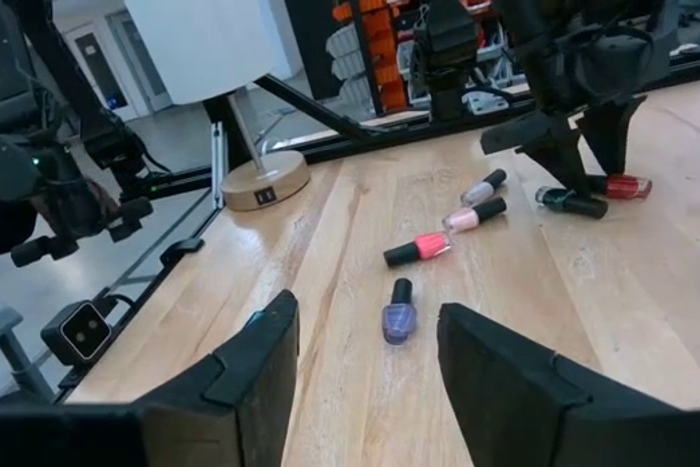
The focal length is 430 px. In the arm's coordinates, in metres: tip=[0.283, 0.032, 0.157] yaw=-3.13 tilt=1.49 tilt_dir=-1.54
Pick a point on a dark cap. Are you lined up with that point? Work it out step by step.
Dark cap: at (403, 254)
Spot straight below the gripper: below the picture
Error right in the picture ≈ 0.028 m
Error up in the picture ≈ 0.266 m
Picture right, in the arm's axes = (cos(yaw), sin(yaw)) = (cos(-3.13), sin(-3.13)) = (-1.000, -0.012)
Picture up, in the arm's axes = (-sin(yaw), cos(yaw)) = (0.012, -1.000)
Move = error right × picture right + error up × picture up = 0.028 × (-1.000, -0.012) + 0.266 × (0.012, -1.000) = (-0.025, -0.266) m
Target = tip + move = (0.283, 0.032) + (-0.025, -0.266) = (0.258, -0.234) m
Length of the move = √((-0.025)² + (-0.266)²) = 0.267 m
Lined up (within 0.02 m)? 0.267 ≥ 0.02, so no
